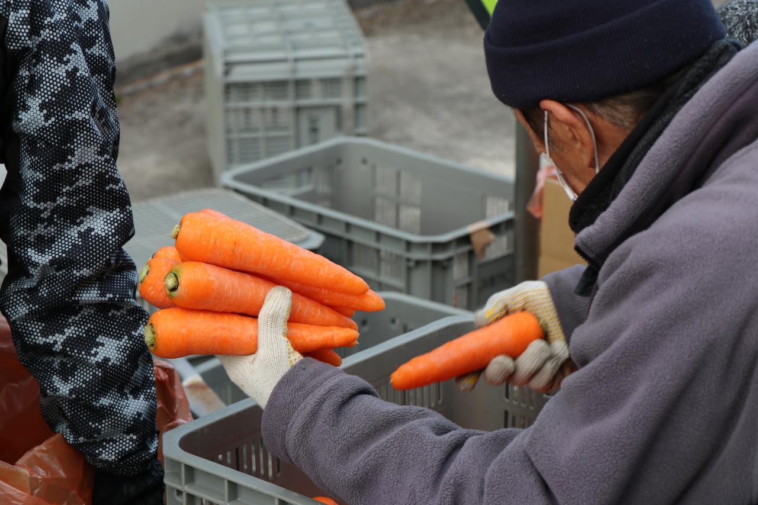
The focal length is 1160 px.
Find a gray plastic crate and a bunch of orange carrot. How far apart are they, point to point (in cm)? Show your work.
Gray plastic crate: at (266, 479), depth ≈ 131.3 cm
Bunch of orange carrot: at (240, 289), depth ≈ 118.3 cm
Offset across the image ≈ 22.1 cm
Depth offset = 131.3 - 118.3 = 13.0 cm
Total distance = √(offset across the image² + depth offset²) = √(22.1² + 13.0²) = 25.6 cm
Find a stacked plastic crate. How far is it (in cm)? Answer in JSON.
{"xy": [394, 216], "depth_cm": 229.3}
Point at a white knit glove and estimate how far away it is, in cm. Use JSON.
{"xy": [267, 353], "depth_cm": 113.9}
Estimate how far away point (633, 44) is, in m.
0.99
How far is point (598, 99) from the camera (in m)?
1.01
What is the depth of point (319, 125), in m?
2.54
